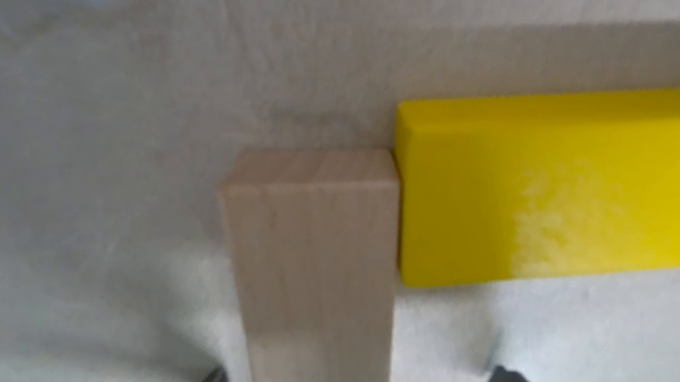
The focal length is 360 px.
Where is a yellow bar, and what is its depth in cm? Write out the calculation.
Pixel: (627, 180)
Edge pixels: (643, 91), (651, 268)
Apparent size = √((651 - 643)² + (268 - 91)²) = 177 px
Actual size ≈ 3.0 cm
Depth = focal length × actual size / apparent size = 360 × 3.0 / 177 = 6.1 cm
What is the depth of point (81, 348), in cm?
8.4
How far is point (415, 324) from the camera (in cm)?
8.7
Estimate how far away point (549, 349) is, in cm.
9.4
